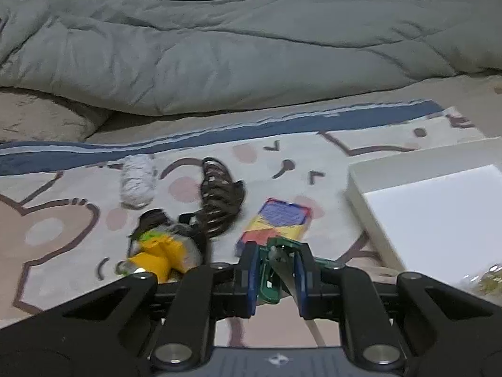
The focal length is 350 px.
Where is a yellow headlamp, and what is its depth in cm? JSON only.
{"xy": [160, 251], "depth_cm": 35.0}
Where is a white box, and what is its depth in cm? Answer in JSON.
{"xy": [444, 221], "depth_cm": 41.1}
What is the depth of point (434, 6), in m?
0.811
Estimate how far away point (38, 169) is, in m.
0.494
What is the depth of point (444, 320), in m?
0.067
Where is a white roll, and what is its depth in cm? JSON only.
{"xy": [139, 185], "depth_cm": 45.3}
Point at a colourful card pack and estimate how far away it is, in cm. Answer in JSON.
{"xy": [278, 221], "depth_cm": 41.2}
